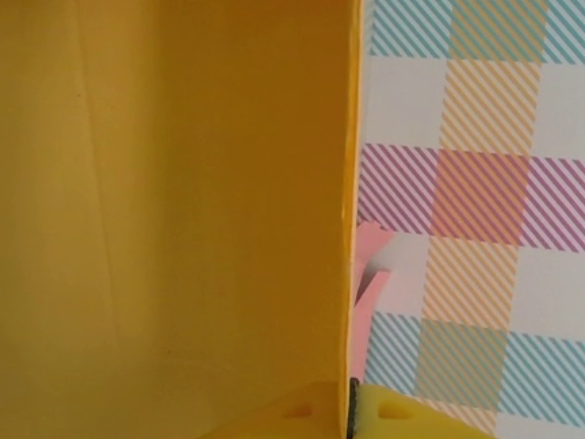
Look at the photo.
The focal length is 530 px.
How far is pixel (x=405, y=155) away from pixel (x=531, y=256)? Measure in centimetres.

roughly 15.9 centimeters

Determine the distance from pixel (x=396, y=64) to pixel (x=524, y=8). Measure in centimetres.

roughly 12.9 centimeters

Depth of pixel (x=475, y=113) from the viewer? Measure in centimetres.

roughly 50.2 centimeters

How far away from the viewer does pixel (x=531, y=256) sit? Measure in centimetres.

roughly 50.2 centimeters

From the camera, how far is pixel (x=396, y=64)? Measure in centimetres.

roughly 52.1 centimeters

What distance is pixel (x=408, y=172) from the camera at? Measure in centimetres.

roughly 53.1 centimeters

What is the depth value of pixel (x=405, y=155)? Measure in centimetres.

roughly 53.0 centimeters

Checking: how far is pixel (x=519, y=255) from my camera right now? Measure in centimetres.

roughly 50.6 centimeters

